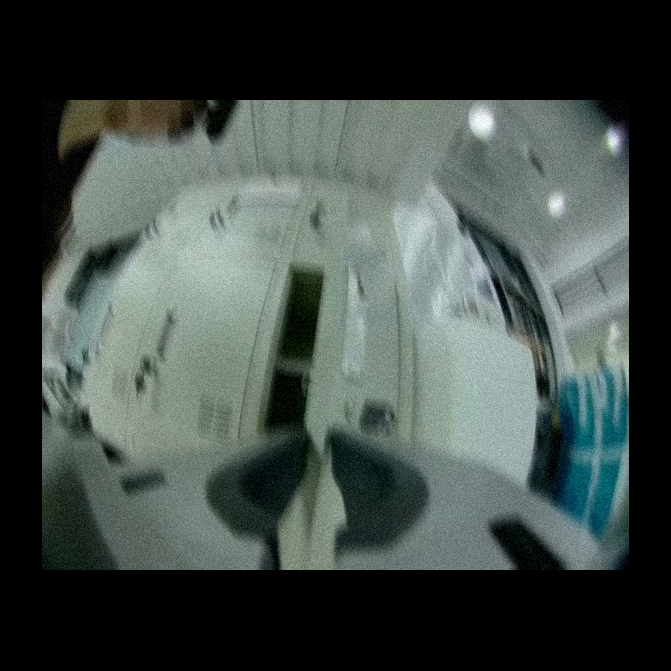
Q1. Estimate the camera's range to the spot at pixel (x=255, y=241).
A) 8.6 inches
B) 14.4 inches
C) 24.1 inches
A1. B

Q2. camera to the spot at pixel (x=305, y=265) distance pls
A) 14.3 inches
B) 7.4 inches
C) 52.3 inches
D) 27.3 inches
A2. A

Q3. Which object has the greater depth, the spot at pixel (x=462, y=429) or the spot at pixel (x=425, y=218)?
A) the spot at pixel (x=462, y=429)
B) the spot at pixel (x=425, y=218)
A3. B

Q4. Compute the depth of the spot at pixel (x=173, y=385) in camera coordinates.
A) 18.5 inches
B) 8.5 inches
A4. B

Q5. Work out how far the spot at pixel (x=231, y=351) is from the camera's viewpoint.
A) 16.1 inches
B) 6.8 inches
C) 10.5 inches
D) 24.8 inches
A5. C

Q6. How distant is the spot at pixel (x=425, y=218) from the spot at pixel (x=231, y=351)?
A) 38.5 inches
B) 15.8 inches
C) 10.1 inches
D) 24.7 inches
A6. A

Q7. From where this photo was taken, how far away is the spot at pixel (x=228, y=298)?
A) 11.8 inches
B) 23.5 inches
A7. A

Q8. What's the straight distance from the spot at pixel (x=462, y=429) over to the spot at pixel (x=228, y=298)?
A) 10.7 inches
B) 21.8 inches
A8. B

